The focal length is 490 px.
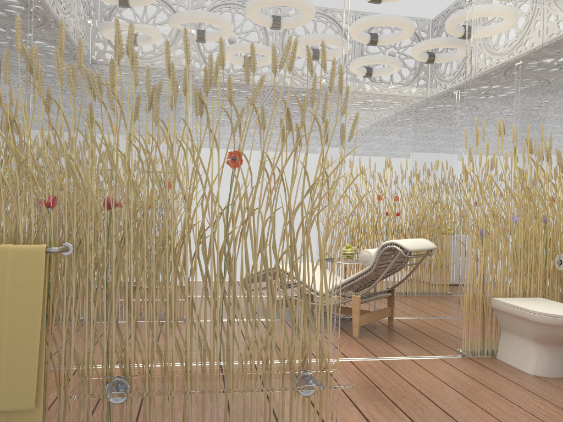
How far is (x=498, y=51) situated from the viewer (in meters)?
3.50

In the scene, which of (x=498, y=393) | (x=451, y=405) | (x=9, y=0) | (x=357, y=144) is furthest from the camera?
(x=357, y=144)

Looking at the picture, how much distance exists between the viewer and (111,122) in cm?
184

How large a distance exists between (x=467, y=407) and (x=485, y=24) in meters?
2.59

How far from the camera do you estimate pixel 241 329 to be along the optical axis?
6.33 feet

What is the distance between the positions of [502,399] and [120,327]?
212cm

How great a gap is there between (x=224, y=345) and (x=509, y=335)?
2377 mm

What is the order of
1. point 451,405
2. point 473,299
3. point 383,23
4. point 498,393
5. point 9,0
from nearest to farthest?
point 9,0, point 451,405, point 498,393, point 473,299, point 383,23

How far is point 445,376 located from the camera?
120 inches

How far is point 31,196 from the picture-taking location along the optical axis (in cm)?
179

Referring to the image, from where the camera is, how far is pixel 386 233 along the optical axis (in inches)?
236

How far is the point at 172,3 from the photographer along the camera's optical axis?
1.88 m

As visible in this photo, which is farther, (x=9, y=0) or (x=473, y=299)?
(x=473, y=299)

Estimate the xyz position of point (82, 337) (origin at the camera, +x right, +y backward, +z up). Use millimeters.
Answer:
(-742, -1821, -473)

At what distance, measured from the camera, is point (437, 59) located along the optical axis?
20.6 ft

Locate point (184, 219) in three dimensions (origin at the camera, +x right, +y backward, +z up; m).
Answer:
(-0.38, -1.89, -0.03)

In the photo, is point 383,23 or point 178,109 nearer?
point 178,109

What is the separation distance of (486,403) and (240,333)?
1557 mm

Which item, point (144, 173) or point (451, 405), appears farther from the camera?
point (451, 405)

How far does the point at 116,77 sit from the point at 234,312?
1.01 m

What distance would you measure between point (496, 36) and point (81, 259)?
125 inches

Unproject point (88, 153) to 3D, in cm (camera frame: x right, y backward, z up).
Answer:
(-72, -182, 21)

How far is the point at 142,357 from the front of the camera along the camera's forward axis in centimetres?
186
